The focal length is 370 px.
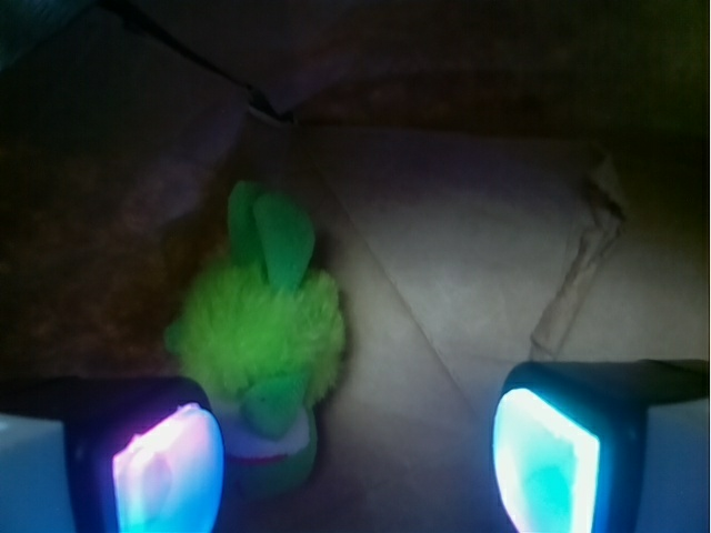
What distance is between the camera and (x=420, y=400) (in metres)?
0.09

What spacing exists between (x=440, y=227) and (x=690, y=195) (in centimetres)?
6.2

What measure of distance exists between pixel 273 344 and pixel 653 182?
10.0 centimetres

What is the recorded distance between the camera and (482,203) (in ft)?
0.31

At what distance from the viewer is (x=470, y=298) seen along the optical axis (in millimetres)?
92

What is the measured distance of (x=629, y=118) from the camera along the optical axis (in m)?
0.08

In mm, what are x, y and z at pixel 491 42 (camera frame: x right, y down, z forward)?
(37, -55, 84)

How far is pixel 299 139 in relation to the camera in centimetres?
11.0

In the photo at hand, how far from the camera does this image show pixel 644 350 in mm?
80

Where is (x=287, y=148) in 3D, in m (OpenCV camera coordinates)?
(-0.015, -0.038, 0.111)

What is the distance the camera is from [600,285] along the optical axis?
0.277 feet

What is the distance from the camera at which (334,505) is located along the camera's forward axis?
0.10m

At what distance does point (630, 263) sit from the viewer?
8.3 centimetres

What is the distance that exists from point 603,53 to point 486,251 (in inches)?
2.11

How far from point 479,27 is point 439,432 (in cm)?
9.8

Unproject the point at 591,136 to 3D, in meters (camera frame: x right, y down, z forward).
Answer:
(0.064, -0.035, 0.088)

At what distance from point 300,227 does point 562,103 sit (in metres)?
0.07

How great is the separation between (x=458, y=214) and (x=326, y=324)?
45 millimetres
